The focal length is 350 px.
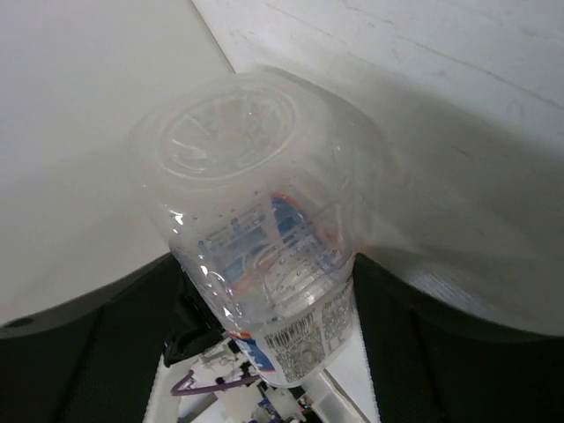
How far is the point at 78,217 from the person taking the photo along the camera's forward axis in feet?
0.53

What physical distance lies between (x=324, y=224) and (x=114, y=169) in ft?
0.36

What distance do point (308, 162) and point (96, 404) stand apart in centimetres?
8.6

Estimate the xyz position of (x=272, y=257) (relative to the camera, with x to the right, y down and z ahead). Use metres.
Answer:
(-0.003, 0.013, 0.112)

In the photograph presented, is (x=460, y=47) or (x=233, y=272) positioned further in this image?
(x=233, y=272)

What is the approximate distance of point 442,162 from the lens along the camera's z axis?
0.09 metres

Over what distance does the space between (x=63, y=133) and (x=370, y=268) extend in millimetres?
136

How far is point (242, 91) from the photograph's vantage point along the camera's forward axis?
4.96 inches

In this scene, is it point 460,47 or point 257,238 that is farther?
point 257,238

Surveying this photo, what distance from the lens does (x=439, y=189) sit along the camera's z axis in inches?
3.63

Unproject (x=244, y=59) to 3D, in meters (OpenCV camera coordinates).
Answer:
(-0.015, -0.062, 0.136)

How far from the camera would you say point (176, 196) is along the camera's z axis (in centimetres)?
10.8

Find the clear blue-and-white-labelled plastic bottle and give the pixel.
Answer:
(264,229)

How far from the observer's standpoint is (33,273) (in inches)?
6.32

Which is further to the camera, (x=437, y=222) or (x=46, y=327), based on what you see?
(x=437, y=222)

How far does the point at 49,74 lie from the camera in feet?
0.45

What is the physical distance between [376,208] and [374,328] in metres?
0.04

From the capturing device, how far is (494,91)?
0.07 metres
